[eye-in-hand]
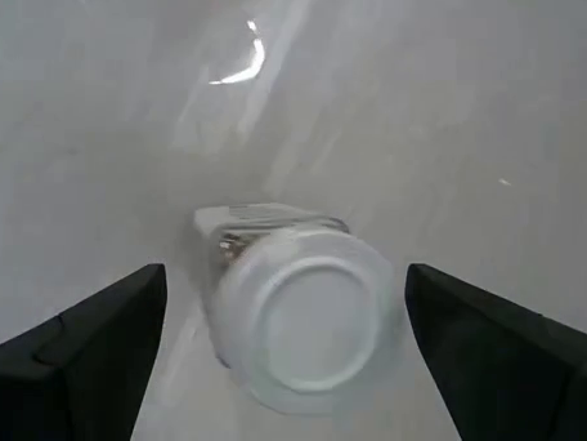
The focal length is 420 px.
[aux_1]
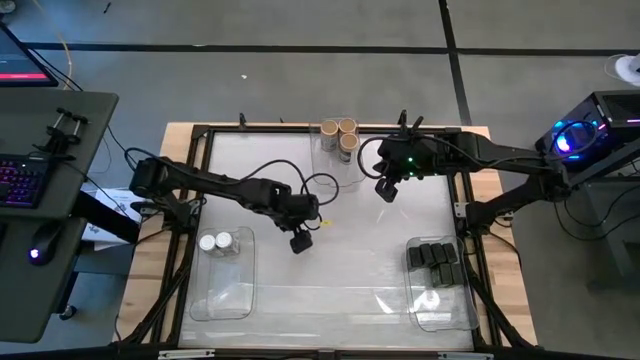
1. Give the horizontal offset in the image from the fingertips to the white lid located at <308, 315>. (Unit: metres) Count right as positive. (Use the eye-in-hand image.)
+0.003
